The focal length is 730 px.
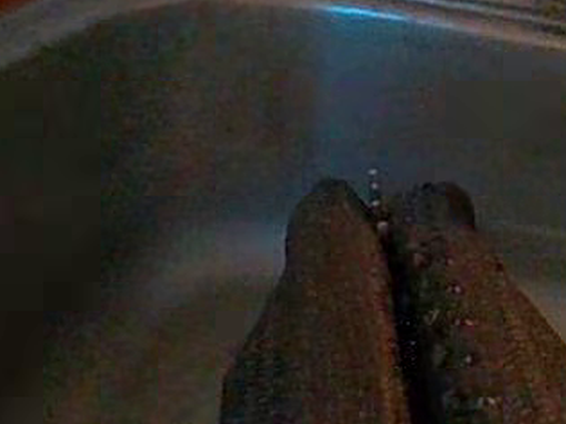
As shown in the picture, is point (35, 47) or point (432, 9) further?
point (432, 9)

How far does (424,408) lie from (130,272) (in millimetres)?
326

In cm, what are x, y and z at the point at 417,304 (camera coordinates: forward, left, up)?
(7.2, -1.3, -0.9)

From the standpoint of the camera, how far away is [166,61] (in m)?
0.363

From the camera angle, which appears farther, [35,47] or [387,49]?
[387,49]

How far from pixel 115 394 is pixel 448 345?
307mm

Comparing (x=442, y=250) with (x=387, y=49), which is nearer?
(x=442, y=250)

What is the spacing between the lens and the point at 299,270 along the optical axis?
7.6cm

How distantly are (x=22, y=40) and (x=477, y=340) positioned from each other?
26.8 cm

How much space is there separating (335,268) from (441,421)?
1.9 cm

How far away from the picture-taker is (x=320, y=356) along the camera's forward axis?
64 mm

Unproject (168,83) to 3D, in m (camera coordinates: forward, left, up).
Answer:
(0.366, 0.058, 0.066)

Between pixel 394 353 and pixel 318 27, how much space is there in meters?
0.340

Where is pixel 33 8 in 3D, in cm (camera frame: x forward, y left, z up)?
(31.9, 11.1, 9.1)

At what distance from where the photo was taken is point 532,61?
1.223 ft

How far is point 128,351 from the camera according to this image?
1.198ft

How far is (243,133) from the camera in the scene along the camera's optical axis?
0.401 metres

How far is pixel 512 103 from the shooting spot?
38.3cm

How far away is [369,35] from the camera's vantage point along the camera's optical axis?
15.16 inches

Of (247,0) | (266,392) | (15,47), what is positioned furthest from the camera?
(247,0)

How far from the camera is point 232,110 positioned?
393 mm

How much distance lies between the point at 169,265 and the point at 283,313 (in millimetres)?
333

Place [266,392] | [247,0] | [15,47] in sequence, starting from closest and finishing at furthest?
[266,392], [15,47], [247,0]
